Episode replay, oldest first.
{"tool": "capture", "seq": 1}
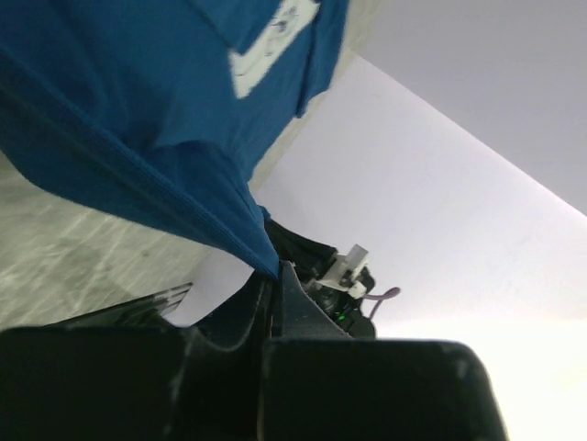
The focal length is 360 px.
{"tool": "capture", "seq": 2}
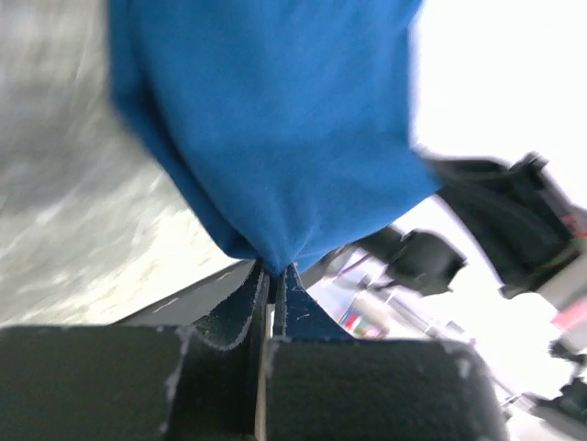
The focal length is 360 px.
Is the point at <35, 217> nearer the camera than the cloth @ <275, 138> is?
Yes
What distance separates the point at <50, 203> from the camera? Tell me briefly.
Somewhere near 14.9 centimeters.
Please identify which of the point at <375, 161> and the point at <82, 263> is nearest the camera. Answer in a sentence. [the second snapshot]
The point at <82, 263> is closer to the camera.
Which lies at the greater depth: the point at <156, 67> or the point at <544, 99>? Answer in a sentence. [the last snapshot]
The point at <544, 99> sits farther back.
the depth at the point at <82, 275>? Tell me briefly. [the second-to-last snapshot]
Looks like 28.5 centimeters.
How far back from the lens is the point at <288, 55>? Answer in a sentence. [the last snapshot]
That's 20.3 centimeters.
